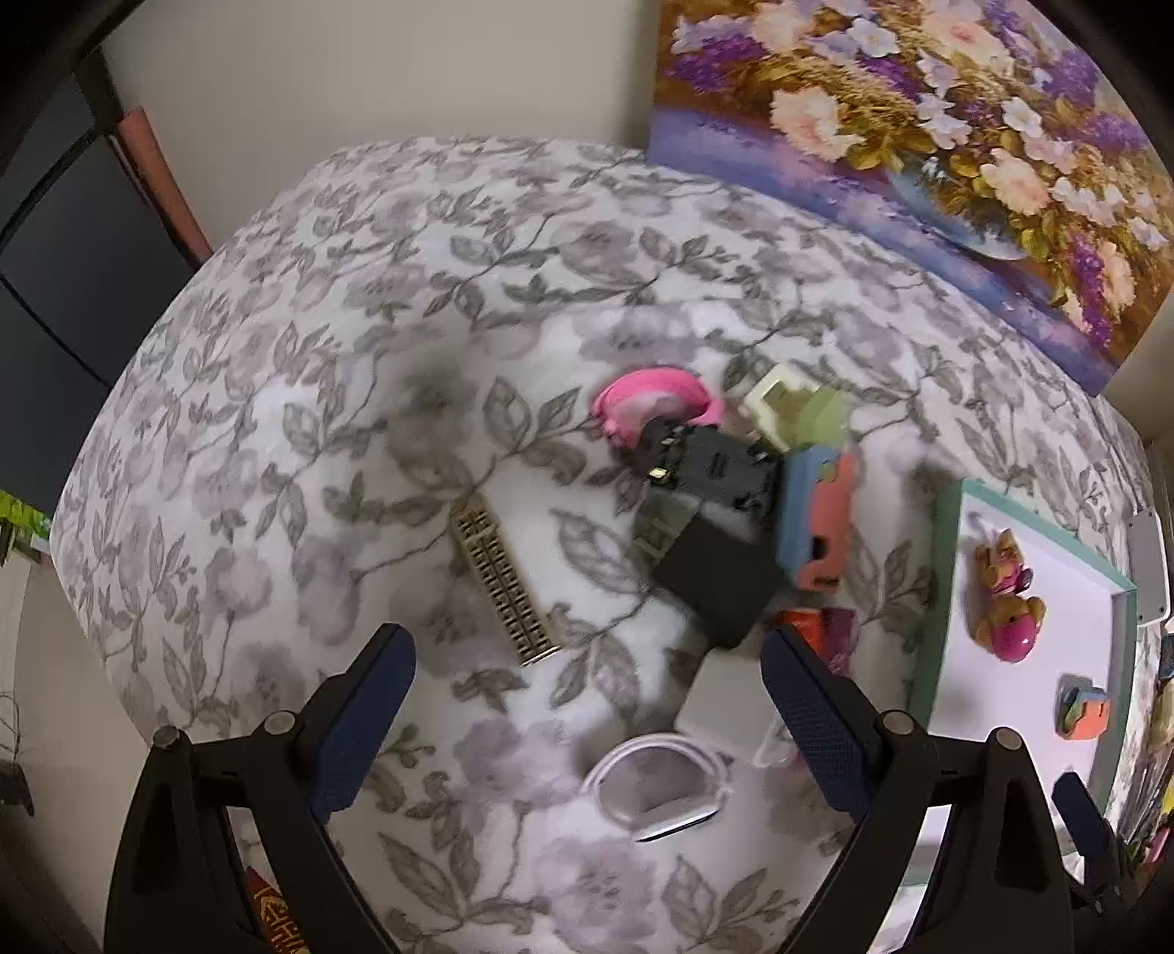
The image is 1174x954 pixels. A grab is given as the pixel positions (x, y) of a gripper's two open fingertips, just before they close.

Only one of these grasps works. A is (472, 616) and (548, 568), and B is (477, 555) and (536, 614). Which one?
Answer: A

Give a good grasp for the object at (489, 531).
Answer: [[468, 603], [543, 564]]

